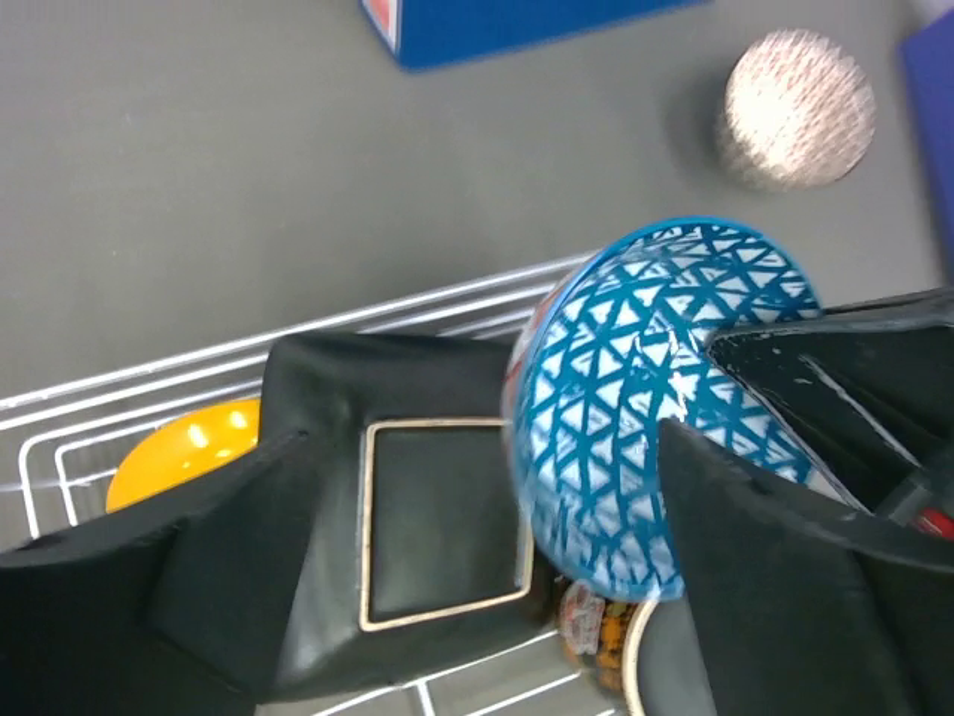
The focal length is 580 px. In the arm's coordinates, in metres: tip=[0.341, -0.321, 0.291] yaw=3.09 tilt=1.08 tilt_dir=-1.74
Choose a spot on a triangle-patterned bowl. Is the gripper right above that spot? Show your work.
Triangle-patterned bowl: pixel (607, 361)
Spot straight below the gripper: (430, 455)
Gap right in the picture ~ 0.055 m
Gap up in the picture ~ 0.031 m
Picture right, in the arm's axes = (cos(yaw), sin(yaw)) = (cos(3.09), sin(3.09)) = (-0.999, 0.052)
Picture up, in the arm's axes = (-sin(yaw), cos(yaw)) = (-0.052, -0.999)
Move = gap right * picture right + gap up * picture up = 0.055 * (-0.999, 0.052) + 0.031 * (-0.052, -0.999) = (-0.057, -0.028) m
Target = tip + move = (0.341, -0.321) + (-0.057, -0.028) = (0.284, -0.349) m
Distance to move = sqrt((-0.057)**2 + (-0.028)**2) = 0.064 m
Lined up (within 0.02 m)? 0.064 >= 0.02, so no
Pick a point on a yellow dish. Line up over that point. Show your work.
Yellow dish: pixel (197, 443)
Spot straight below the gripper: (430, 455)
Gap right in the picture ~ -0.113 m
Gap up in the picture ~ 0.004 m
Picture right, in the arm's axes = (cos(yaw), sin(yaw)) = (cos(3.09), sin(3.09)) = (-0.999, 0.052)
Picture up, in the arm's axes = (-sin(yaw), cos(yaw)) = (-0.052, -0.999)
Move = gap right * picture right + gap up * picture up = -0.113 * (-0.999, 0.052) + 0.004 * (-0.052, -0.999) = (0.113, -0.010) m
Target = tip + move = (0.341, -0.321) + (0.113, -0.010) = (0.454, -0.331) m
Distance to move = sqrt(0.113**2 + (-0.010)**2) = 0.113 m
Lined up before the move (within 0.02 m)? 0.113 >= 0.02, so no
